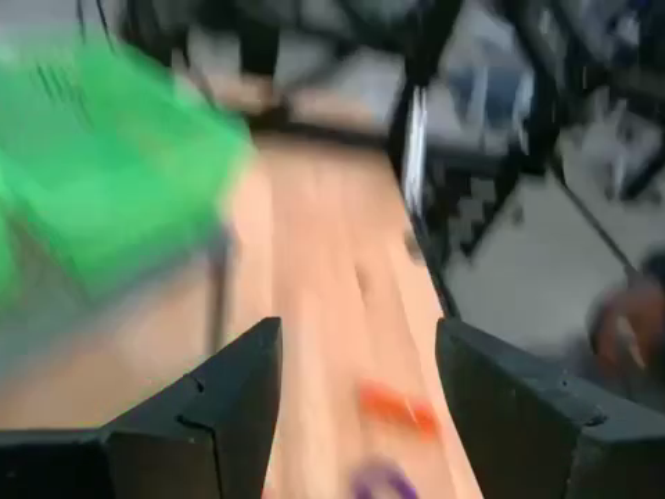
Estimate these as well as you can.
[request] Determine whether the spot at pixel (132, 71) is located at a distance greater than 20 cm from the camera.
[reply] Yes
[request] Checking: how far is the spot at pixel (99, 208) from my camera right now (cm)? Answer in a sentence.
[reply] In camera coordinates, the spot at pixel (99, 208) has a depth of 18.5 cm.
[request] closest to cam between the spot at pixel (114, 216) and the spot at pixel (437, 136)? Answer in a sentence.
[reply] Comparing the spot at pixel (114, 216) and the spot at pixel (437, 136), the smaller distance from the camera belongs to the spot at pixel (114, 216).
